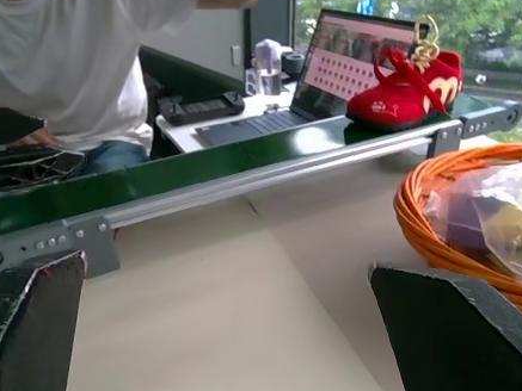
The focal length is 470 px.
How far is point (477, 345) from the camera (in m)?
0.070
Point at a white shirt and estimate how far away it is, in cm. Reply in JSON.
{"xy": [50, 55], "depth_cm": 82.2}
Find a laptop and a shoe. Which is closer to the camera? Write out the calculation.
Laptop: at (348, 41), depth ≈ 67.6 cm
Shoe: at (422, 87), depth ≈ 48.5 cm
Comparison: 48.5 < 67.6
Answer: shoe
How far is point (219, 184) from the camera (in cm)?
43.7
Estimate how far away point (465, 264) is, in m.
0.288
